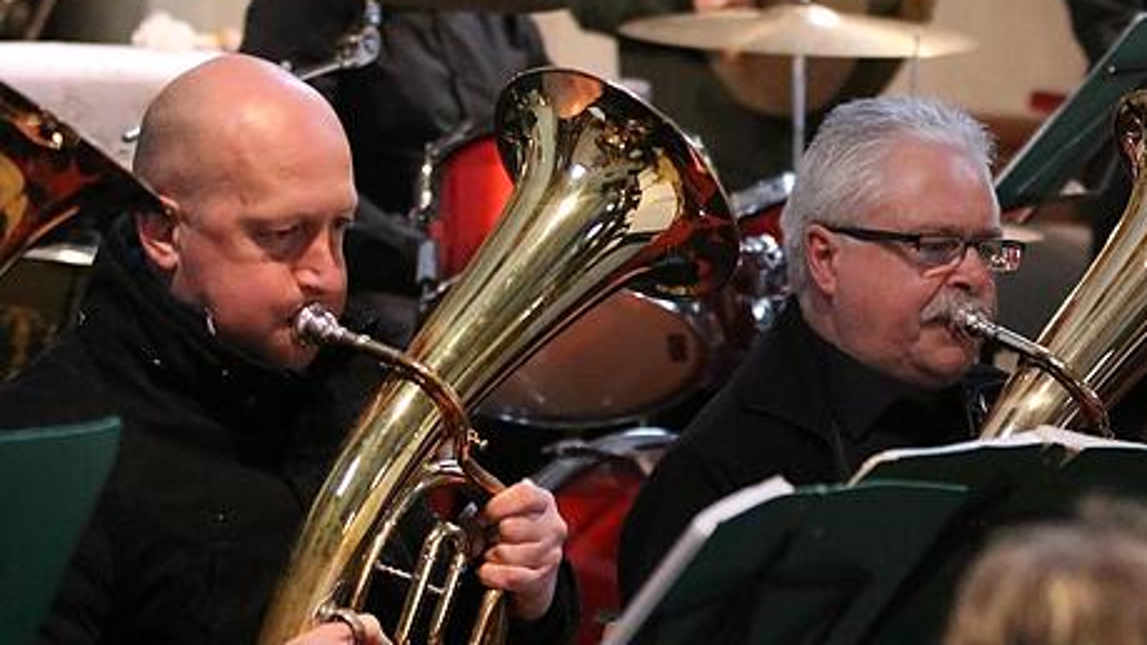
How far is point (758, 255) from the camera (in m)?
11.211
